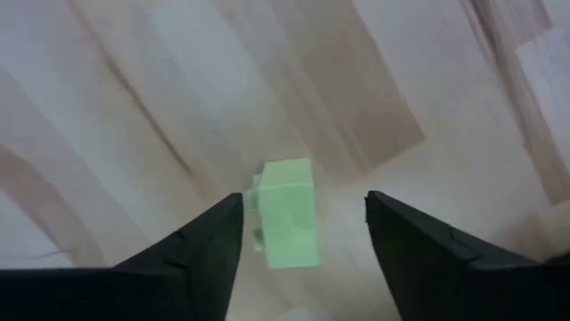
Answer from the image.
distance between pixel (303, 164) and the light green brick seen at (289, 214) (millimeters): 26
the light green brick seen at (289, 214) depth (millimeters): 107
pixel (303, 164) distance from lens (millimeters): 125
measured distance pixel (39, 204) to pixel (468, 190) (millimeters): 212
